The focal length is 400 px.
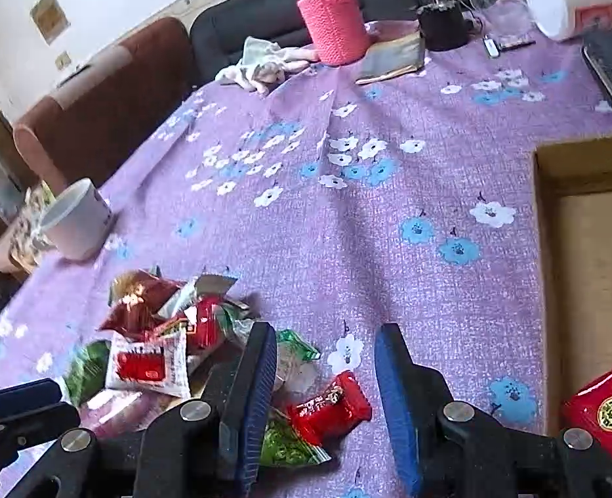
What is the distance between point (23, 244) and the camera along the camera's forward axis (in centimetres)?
185.0

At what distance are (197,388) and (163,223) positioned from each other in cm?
23.0

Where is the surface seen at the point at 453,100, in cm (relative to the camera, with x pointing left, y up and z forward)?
(-13.7, 13.8, 33.9)

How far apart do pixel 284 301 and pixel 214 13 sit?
1726 mm

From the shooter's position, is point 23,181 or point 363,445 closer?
point 363,445

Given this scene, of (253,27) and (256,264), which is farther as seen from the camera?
(253,27)

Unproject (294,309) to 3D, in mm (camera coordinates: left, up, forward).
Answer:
(7, -37, 246)

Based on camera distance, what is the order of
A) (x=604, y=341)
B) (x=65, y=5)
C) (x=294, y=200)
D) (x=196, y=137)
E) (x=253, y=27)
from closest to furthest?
(x=604, y=341), (x=294, y=200), (x=196, y=137), (x=253, y=27), (x=65, y=5)

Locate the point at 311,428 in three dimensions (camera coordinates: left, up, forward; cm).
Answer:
(-0.2, -8.1, 16.9)

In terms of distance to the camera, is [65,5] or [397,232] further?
[65,5]

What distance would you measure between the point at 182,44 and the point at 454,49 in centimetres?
164.5

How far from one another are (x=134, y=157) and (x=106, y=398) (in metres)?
0.477

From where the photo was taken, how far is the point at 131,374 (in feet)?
0.708

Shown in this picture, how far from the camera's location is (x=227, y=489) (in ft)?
0.230

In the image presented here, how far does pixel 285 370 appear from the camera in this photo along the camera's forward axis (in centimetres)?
20.6

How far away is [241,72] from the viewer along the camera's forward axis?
60.9cm

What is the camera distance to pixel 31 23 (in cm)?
191.8

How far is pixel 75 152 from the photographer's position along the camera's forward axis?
4.227 ft

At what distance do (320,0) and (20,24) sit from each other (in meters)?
2.758

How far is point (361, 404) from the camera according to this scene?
0.173m

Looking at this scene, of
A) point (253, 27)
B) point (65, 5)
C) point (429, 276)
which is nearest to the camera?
point (429, 276)

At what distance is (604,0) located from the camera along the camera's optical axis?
0.276m

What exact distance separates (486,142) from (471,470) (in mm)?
266
